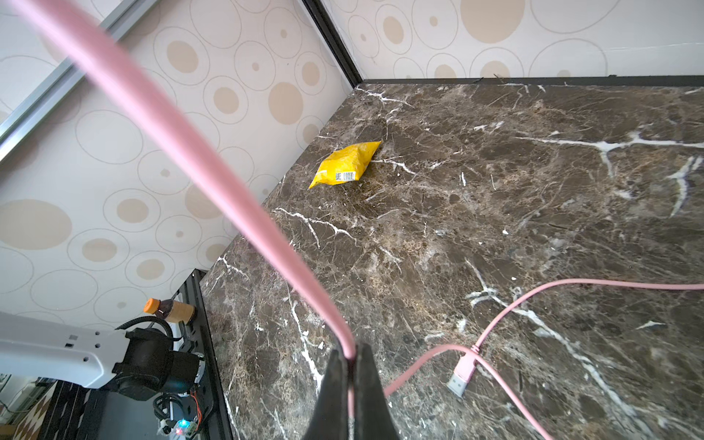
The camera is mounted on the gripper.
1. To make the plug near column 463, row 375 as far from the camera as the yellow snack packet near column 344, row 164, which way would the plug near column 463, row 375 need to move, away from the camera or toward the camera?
away from the camera
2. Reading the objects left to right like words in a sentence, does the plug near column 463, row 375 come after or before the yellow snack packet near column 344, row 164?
after
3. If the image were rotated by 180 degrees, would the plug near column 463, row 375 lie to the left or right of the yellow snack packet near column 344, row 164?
left
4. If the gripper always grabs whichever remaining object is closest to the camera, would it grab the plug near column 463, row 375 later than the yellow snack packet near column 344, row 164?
no
